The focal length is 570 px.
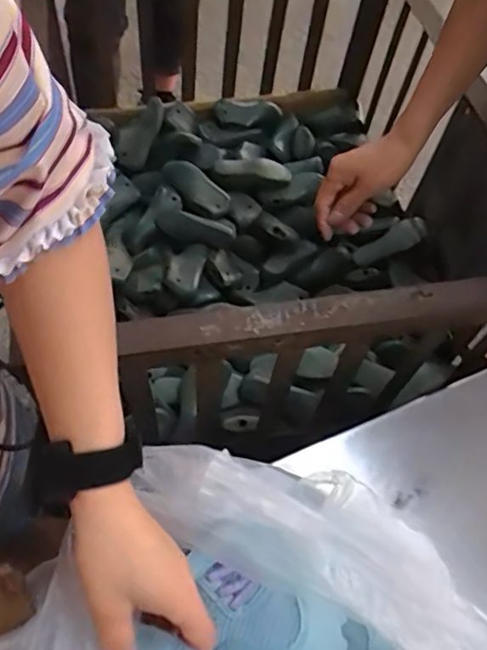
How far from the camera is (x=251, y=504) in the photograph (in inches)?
13.59

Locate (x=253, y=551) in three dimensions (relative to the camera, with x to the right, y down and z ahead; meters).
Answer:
(0.006, 0.146, 0.374)

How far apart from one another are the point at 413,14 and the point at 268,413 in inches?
24.76

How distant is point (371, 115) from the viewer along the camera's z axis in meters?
1.09

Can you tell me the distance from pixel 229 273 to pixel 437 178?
1.268 feet

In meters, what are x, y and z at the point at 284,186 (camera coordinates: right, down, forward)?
(0.076, -0.260, 1.053)

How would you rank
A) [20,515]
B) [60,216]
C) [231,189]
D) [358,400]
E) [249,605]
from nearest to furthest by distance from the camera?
1. [60,216]
2. [249,605]
3. [20,515]
4. [358,400]
5. [231,189]

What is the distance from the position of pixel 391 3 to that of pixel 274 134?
11.97 inches

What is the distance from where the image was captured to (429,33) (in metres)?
0.81

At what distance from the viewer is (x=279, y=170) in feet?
3.48

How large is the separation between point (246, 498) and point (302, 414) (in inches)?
19.21

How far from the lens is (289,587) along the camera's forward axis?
36.8 cm

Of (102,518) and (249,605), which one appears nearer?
(102,518)

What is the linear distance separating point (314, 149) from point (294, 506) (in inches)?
35.13

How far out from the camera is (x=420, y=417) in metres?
0.61

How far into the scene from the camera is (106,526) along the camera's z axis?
33.0 cm

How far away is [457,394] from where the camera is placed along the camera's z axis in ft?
2.00

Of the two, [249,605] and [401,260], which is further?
[401,260]

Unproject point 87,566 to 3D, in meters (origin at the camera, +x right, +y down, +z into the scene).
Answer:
(-0.090, 0.139, 0.329)

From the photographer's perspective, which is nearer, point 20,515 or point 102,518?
point 102,518

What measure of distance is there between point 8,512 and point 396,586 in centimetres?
41.5

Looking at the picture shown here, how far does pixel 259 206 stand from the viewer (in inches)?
41.43

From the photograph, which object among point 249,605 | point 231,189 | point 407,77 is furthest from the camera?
point 231,189
